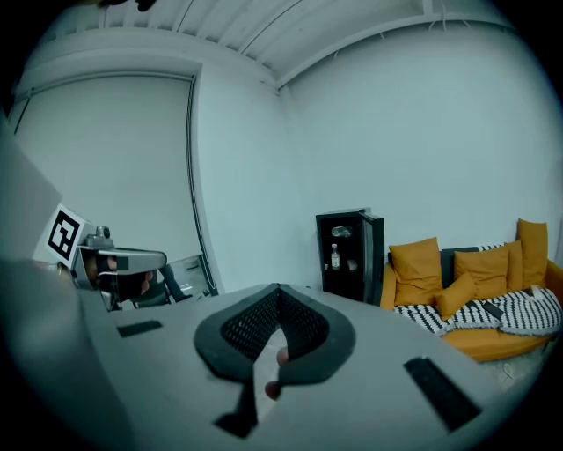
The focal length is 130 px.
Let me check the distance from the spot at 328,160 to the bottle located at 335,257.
90.6 centimetres
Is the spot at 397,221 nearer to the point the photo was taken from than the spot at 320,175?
yes
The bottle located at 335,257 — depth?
98.0 centimetres
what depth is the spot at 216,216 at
78.9 centimetres
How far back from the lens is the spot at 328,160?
119.7 centimetres
